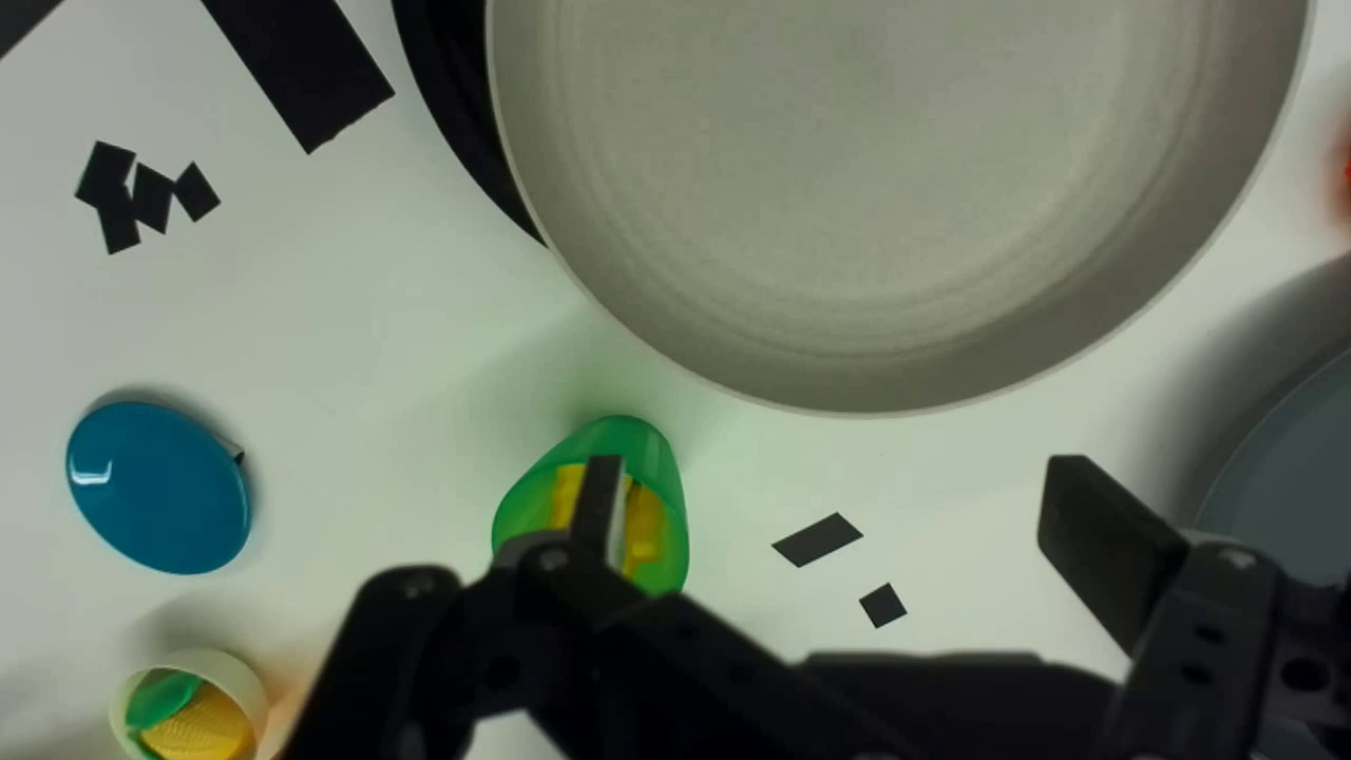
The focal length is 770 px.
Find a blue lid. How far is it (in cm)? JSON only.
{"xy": [152, 471], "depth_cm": 38.9}
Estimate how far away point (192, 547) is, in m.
0.401
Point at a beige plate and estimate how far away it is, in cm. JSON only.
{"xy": [870, 193], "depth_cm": 28.9}
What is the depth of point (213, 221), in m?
0.347
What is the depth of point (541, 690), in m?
0.117
